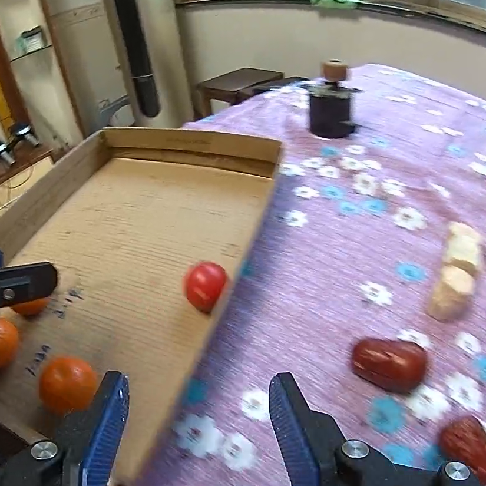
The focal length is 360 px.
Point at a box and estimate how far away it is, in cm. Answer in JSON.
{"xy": [135, 207], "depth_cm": 31.9}
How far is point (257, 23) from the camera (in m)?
1.386
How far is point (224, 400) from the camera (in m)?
0.194
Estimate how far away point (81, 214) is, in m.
0.321
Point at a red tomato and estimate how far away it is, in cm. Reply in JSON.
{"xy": [204, 281], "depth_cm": 21.8}
